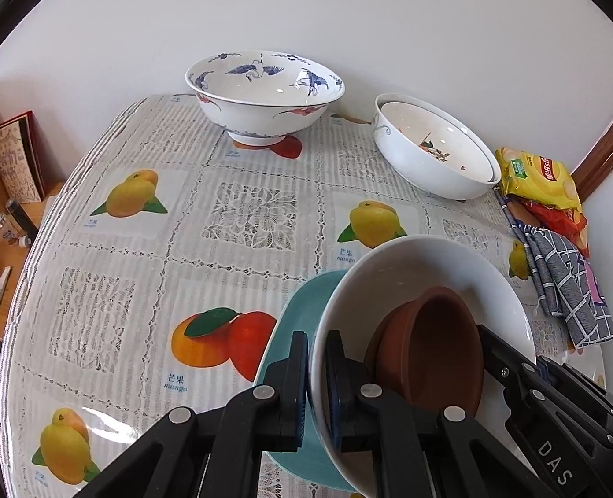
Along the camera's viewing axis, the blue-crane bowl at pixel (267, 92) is 33.2 cm out.
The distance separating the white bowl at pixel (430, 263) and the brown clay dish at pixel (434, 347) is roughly 4.4 cm.
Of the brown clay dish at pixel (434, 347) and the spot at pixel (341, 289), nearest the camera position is the spot at pixel (341, 289).
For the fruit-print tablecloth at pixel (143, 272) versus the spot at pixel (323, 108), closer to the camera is the fruit-print tablecloth at pixel (143, 272).
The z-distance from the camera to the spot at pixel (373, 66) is 33.7 cm.
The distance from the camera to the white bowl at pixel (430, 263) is 12.7 cm.
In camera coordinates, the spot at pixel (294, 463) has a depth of 11.3 cm.
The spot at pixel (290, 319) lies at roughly 16.2 cm from the camera.
